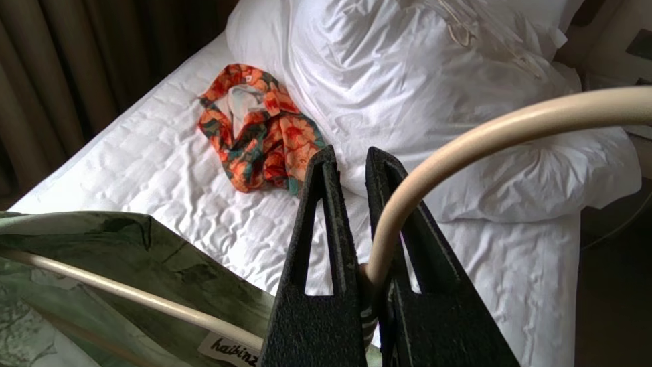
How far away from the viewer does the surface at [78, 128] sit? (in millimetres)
Roughly 1721 mm.
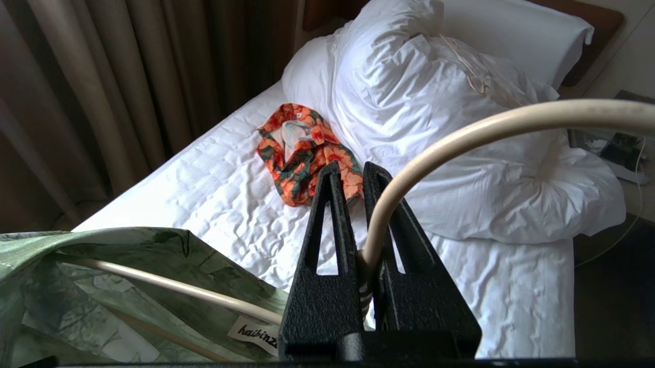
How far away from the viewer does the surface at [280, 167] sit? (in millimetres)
Roughly 1001 mm.
